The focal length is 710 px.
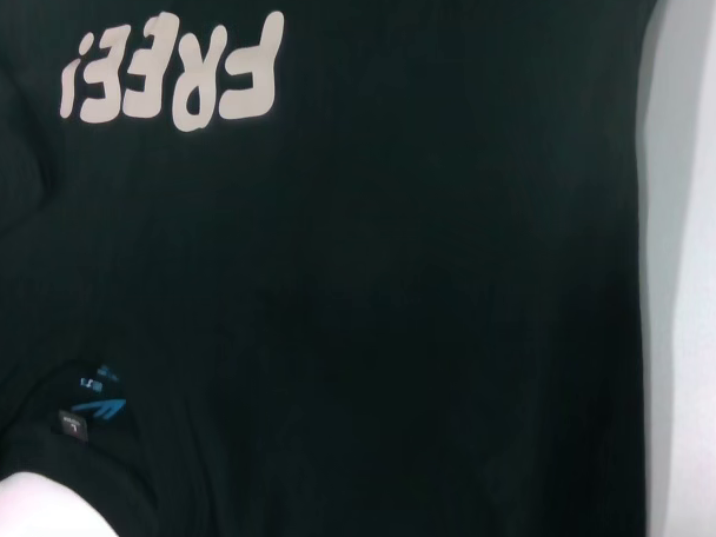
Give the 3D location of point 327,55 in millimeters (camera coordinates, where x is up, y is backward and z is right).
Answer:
(87, -292, -12)

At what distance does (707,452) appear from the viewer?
0.614 feet

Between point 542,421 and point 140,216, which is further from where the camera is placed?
point 140,216

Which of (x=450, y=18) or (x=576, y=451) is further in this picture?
(x=450, y=18)

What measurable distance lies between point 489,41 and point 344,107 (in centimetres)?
6.3

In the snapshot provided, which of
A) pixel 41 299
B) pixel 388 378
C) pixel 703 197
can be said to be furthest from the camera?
pixel 41 299

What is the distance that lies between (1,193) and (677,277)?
0.391m

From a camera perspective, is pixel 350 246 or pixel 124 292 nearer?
pixel 350 246

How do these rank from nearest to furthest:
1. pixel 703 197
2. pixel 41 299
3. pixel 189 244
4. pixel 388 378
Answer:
pixel 703 197
pixel 388 378
pixel 189 244
pixel 41 299

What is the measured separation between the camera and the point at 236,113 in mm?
322

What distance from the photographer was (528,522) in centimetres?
21.2

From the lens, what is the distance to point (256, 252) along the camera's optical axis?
29.9 cm

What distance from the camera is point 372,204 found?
0.265 m

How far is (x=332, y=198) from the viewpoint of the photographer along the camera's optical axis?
0.278 metres

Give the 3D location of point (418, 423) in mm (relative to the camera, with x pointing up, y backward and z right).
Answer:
(-52, -239, 20)

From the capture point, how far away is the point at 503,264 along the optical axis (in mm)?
229

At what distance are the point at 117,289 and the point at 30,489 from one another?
117mm

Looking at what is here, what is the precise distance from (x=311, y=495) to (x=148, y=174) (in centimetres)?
18.1

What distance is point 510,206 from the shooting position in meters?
0.230

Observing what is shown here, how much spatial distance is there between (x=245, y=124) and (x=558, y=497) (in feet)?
0.659

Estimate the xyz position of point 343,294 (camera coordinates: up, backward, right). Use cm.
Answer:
(-1.0, -26.7, -0.6)

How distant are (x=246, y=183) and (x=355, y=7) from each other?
3.36 inches

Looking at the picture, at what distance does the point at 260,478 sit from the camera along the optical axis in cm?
27.7
